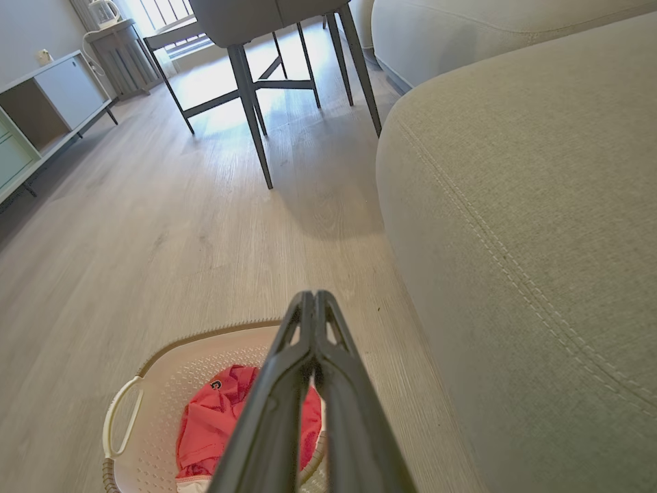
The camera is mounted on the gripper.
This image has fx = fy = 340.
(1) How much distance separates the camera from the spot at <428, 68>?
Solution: roughly 38.0 in
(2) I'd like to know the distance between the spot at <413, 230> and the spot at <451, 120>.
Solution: roughly 5.1 in
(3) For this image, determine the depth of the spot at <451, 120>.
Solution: roughly 14.9 in
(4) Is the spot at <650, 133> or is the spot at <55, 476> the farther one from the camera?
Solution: the spot at <55, 476>
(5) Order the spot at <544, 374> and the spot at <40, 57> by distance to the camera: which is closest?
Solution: the spot at <544, 374>
